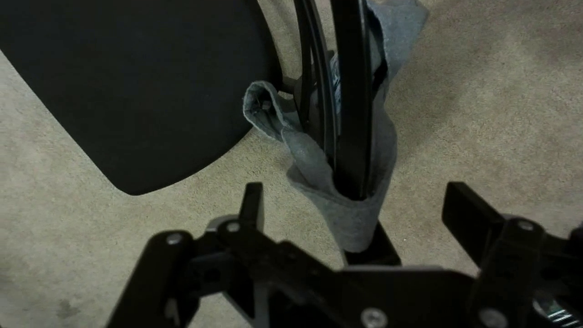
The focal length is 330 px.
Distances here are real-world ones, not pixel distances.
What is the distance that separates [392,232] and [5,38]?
1.185 metres

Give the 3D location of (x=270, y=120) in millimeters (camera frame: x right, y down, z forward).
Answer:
(-32, -61, 453)

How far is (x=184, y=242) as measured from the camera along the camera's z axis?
0.348ft

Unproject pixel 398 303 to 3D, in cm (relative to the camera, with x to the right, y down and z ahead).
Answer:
(2.6, 3.5, 8.3)

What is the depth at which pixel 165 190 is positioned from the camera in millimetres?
1274

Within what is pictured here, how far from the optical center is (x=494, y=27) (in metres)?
0.904

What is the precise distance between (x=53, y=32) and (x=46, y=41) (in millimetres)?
21

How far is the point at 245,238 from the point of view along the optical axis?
0.110 meters

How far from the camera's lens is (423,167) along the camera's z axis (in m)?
1.116

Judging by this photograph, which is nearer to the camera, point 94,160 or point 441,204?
point 94,160

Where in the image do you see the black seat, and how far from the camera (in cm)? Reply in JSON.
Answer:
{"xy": [127, 90], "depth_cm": 57.8}

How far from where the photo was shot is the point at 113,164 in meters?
0.650

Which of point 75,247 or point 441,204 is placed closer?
point 441,204

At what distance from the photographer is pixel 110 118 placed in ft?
1.978

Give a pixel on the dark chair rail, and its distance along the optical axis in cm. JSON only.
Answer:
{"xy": [353, 109], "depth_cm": 15.8}

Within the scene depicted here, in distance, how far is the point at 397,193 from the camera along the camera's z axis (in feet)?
3.844

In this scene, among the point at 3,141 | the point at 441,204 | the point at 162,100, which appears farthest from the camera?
the point at 3,141

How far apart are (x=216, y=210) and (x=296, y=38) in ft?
2.294

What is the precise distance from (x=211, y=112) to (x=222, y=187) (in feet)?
2.233
